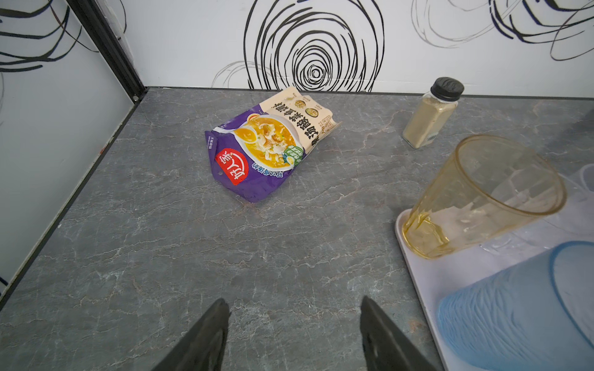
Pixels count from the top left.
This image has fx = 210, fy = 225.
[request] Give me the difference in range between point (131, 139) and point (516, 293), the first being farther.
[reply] 23.8 cm
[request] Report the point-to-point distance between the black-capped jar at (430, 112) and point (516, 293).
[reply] 27.3 cm
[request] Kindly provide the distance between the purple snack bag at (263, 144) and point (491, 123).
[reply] 47.7 cm
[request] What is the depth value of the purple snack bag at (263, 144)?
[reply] 36.4 cm
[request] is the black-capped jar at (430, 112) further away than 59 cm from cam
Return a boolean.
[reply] False
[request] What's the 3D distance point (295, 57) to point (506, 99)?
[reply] 50.1 cm
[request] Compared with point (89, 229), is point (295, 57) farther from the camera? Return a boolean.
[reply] True
